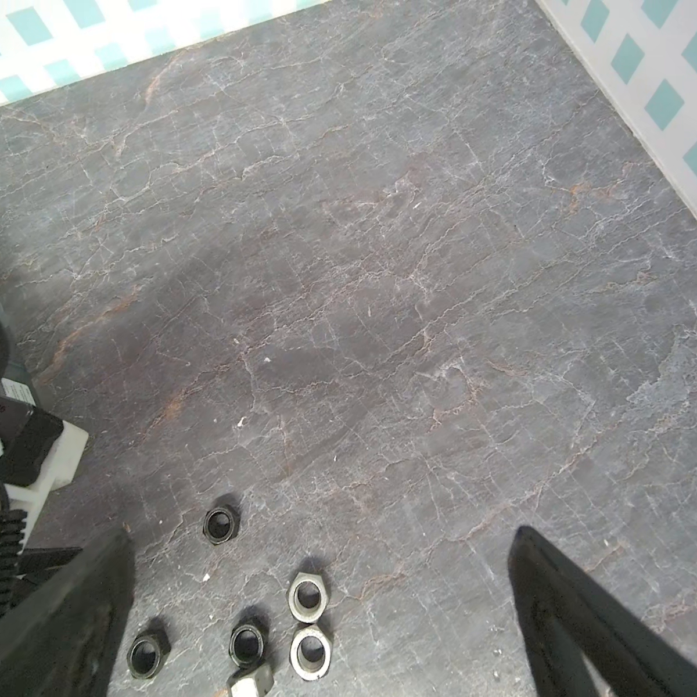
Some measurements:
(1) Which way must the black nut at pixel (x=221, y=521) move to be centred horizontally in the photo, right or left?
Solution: right
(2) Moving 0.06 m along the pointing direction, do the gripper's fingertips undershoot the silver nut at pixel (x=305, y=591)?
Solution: Yes
